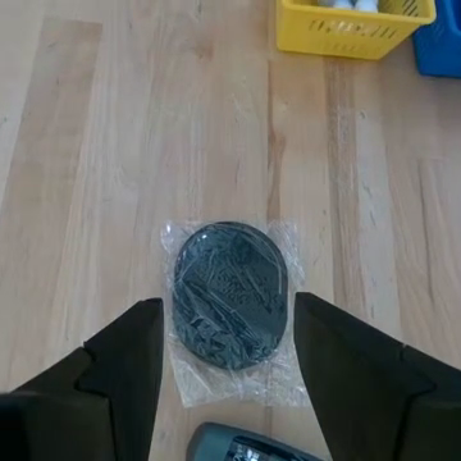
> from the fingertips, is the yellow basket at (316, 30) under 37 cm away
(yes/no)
Yes
